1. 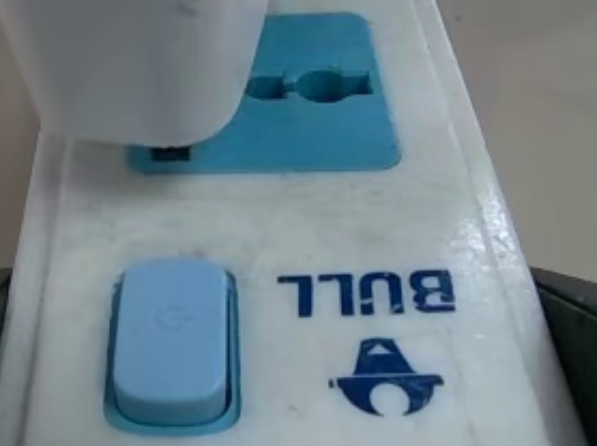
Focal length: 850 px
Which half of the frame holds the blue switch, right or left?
left
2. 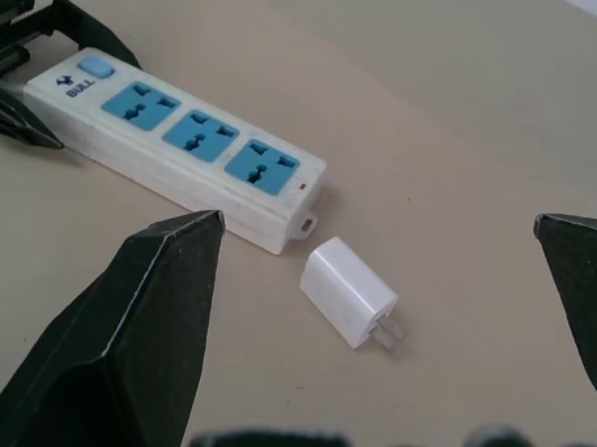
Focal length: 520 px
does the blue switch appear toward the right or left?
left
